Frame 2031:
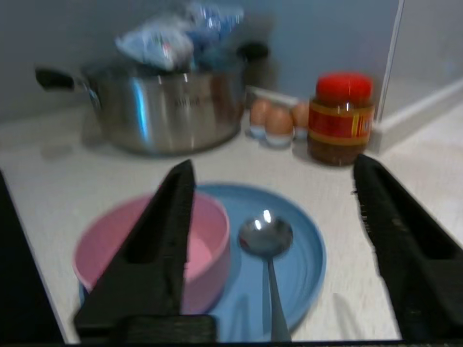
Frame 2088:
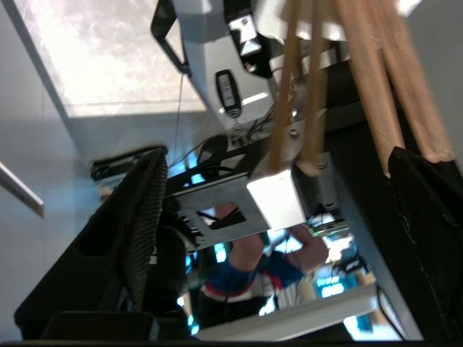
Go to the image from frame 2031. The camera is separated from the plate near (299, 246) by 0.29 metres.
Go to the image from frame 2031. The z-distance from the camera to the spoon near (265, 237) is 0.31 metres.
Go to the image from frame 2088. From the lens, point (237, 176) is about 0.35 metres away.
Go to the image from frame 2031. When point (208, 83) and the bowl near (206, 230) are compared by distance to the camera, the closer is the bowl near (206, 230).
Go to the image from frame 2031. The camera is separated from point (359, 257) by 0.29 metres.
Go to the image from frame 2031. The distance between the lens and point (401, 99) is 0.48 metres.
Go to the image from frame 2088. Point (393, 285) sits 0.27 metres from the camera.
